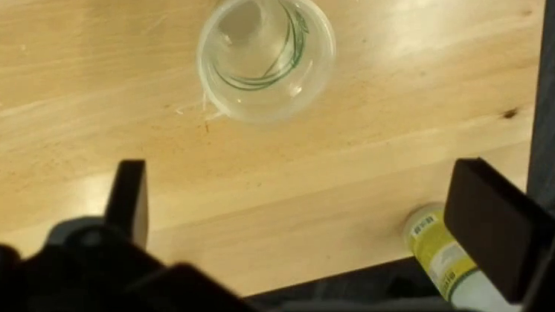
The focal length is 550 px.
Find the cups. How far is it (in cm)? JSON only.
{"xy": [266, 57], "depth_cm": 50.0}
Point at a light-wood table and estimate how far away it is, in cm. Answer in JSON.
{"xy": [28, 77], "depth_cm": 48.9}
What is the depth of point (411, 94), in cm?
53.6
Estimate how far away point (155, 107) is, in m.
0.514
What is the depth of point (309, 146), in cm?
55.1
